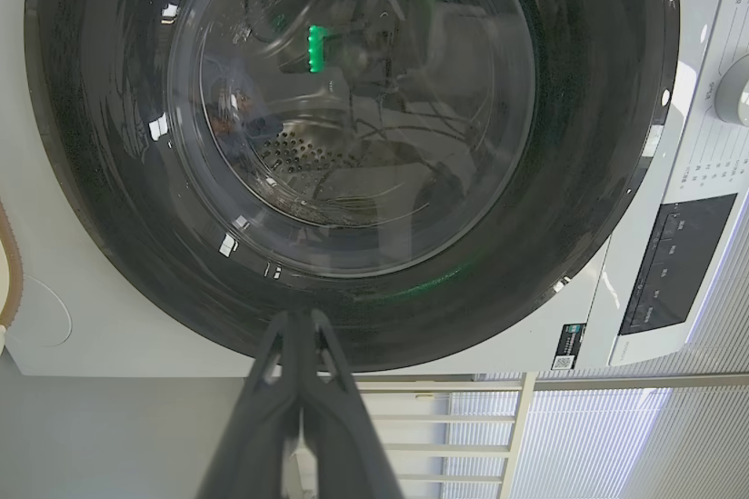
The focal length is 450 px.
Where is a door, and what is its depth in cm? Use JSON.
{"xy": [113, 200], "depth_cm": 37.0}
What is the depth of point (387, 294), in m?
0.407
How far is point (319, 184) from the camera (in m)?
0.421
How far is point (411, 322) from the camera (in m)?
0.406
